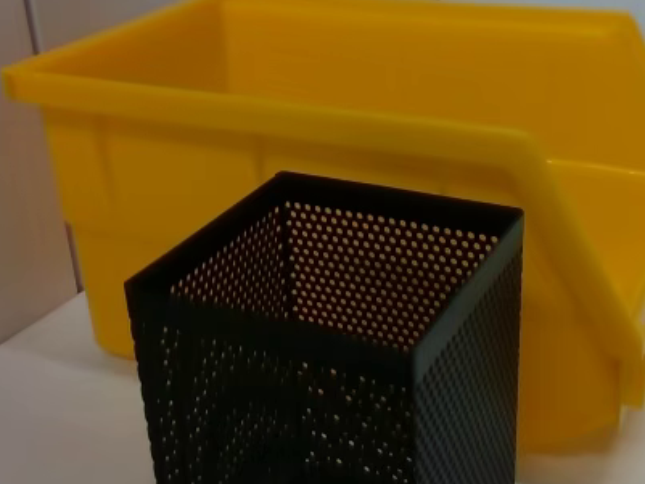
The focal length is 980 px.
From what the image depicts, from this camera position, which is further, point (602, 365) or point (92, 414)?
point (92, 414)

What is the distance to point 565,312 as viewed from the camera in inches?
11.06

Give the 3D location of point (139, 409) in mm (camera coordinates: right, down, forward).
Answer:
(-67, 62, 365)

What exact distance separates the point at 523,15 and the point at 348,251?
159 millimetres

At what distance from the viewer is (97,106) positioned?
32.1 centimetres

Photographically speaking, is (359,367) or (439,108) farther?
(439,108)

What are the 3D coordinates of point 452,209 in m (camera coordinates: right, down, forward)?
(0.033, -0.008, 0.250)

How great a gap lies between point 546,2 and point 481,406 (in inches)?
21.08

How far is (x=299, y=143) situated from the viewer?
0.296 meters

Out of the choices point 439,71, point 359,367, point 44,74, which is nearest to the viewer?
point 359,367

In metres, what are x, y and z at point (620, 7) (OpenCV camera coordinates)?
(0.211, -0.167, 0.690)

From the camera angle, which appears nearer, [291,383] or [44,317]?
[291,383]

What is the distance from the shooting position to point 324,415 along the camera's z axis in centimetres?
20.6

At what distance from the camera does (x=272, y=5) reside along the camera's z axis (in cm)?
42.6

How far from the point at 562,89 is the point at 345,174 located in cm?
13.0

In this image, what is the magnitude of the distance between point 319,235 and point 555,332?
76mm

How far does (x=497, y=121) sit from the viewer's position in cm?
40.0

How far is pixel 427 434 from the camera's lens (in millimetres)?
203

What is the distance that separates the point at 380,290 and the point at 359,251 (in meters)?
0.013

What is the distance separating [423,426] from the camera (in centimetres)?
20.1

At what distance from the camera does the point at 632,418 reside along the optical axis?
34.3 cm

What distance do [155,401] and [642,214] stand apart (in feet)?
0.746

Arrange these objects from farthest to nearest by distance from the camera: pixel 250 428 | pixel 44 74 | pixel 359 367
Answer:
pixel 44 74 > pixel 250 428 > pixel 359 367
